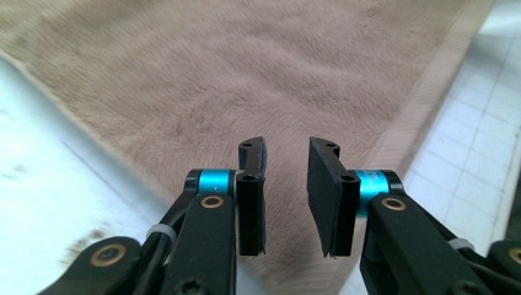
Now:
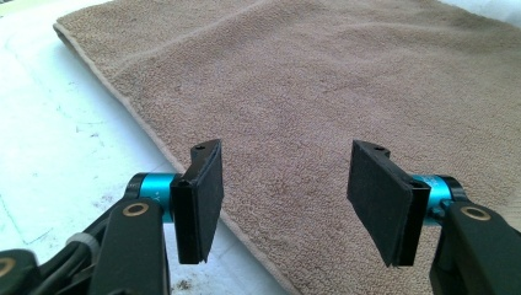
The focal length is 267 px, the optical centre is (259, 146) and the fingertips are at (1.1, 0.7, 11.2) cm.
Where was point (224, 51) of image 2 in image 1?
[127, 9]
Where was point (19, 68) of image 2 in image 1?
out of view
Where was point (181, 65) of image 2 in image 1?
[80, 27]
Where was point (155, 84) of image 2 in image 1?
[52, 47]
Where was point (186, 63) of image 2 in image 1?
[85, 24]
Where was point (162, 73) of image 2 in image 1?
[60, 36]
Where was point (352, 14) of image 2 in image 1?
out of view
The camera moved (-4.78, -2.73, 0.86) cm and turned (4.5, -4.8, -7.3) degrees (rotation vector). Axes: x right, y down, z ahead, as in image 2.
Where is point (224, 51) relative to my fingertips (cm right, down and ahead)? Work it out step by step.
Same point in image 1: (127, 9)
Lens distortion: small
Corrected for the turn = (127, 9) rotated by (-4.5, 4.8, 7.3) degrees = (174, 25)
Parallax in x = 174 − 224 = -50 px
Pixels from centre = 174 − 259 = -85 px
Depth = (focal length × move right − pixels from centre × move ahead) ÷ parallax = (267 × (-4.78) − (-85) × 0.86) ÷ (-50) = (-1276.26 − (-73.1)) ÷ (-50) = -1203.16 ÷ (-50) = 24.1 cm
Right of the camera = (x − centre x) × depth ÷ focal length = (224 − 259) × 24.1 ÷ 267 = -3.2 cm
Down from the camera = (y − centre y) × depth ÷ focal length = (51 − 146) × 24.1 ÷ 267 = -8.6 cm
From the fingertips = (right, down, depth) − fingertips = (-3.2, -8.6, 24.1) − (1.1, 0.7, 11.2) = (-4.3, -9.3, 12.9) cm
Between the fingers? no
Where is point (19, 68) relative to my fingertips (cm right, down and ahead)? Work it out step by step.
Same point in image 1: out of view, so can't triangulate
Depth ≈ 22.6 cm
Right of the camera ≈ -20.6 cm
Down from the camera ≈ -6.7 cm
From the fingertips = (right, down, depth) − fingertips = (-20.6, -6.7, 22.6) − (1.1, 0.7, 11.2) = (-21.7, -7.4, 11.4) cm
Between the fingers? no
